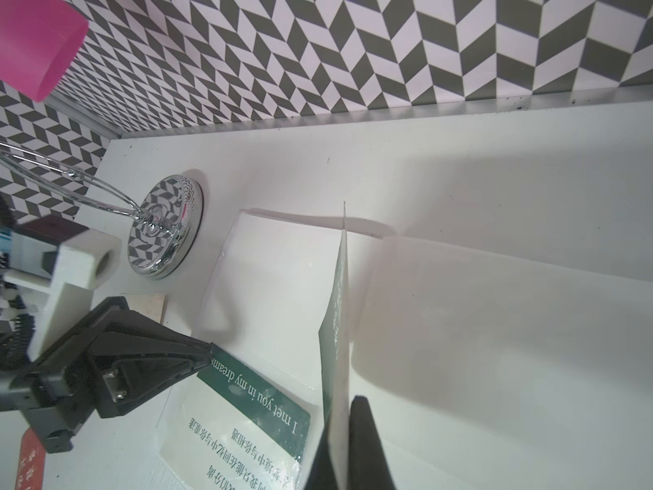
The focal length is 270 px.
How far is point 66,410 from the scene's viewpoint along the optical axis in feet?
0.619

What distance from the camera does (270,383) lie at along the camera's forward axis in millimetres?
228

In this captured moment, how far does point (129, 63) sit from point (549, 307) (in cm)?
54.2

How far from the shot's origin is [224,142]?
0.409 m

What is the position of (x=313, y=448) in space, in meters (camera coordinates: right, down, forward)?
(-0.010, 0.137, 0.195)

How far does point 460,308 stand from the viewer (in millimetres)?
184

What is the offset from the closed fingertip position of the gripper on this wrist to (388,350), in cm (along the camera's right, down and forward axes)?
(4.1, 1.7, 10.1)

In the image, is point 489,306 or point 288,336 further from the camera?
point 288,336

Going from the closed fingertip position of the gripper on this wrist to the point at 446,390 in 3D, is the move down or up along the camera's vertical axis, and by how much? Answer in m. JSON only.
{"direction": "down", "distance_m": 0.032}

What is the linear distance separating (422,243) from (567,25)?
158 mm

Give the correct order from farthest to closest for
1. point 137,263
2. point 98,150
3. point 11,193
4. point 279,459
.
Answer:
1. point 98,150
2. point 11,193
3. point 137,263
4. point 279,459

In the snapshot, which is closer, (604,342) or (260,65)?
(604,342)

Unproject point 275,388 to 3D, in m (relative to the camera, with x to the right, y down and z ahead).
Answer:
(-0.043, 0.112, 0.225)

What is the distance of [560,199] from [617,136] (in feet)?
0.179

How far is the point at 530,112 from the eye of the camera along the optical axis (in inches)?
8.71

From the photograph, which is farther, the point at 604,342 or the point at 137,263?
the point at 137,263

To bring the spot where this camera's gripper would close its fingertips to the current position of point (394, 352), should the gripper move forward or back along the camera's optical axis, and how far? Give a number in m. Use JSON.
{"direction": "forward", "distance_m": 0.099}

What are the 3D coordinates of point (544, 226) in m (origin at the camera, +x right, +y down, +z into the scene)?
(0.143, -0.011, 0.183)

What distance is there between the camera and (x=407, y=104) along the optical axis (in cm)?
27.6

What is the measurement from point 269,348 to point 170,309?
174 mm

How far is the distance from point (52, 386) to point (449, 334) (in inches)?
10.64

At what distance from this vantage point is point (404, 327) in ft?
0.641

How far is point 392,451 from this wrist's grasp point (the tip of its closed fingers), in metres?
0.112

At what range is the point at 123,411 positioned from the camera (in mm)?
211

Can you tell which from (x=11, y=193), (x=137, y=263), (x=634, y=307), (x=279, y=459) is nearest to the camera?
(x=634, y=307)

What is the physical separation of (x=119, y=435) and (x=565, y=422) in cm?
41.6

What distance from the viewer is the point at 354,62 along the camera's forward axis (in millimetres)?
258
